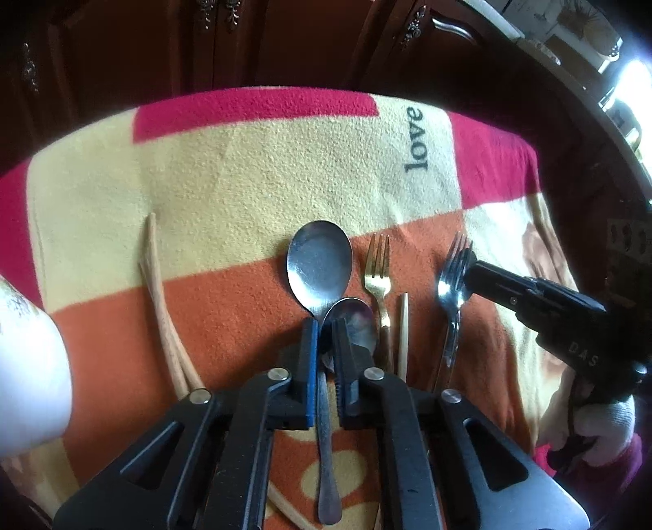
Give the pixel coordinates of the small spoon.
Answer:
[351, 322]

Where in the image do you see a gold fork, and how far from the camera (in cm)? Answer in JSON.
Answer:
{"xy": [378, 265], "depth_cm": 15.7}

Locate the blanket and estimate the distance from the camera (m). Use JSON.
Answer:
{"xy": [244, 183], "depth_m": 0.133}

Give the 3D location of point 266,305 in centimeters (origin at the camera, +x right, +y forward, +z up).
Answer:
(-3.0, 13.1, -2.0)

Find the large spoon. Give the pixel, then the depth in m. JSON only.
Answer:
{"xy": [320, 265], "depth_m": 0.142}

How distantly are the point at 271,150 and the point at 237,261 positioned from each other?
0.222 ft

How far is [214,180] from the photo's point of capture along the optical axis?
0.13 metres

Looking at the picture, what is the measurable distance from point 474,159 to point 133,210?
0.28 metres

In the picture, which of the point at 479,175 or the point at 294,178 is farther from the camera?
the point at 479,175

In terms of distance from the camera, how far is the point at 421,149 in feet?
0.57

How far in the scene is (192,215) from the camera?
0.12 metres

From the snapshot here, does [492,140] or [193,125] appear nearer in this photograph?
[193,125]

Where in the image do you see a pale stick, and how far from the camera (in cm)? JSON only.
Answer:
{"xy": [403, 325], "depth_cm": 14.4}

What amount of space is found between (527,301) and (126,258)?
0.23 meters

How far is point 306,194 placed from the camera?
149mm

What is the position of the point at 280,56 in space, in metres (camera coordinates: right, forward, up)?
(-0.086, 0.382, 0.439)

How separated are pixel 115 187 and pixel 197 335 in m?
0.10

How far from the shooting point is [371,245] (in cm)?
16.3

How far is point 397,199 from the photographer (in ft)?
0.58

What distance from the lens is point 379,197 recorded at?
6.71 inches

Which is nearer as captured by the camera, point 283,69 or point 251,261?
point 251,261

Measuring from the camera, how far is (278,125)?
0.430 feet
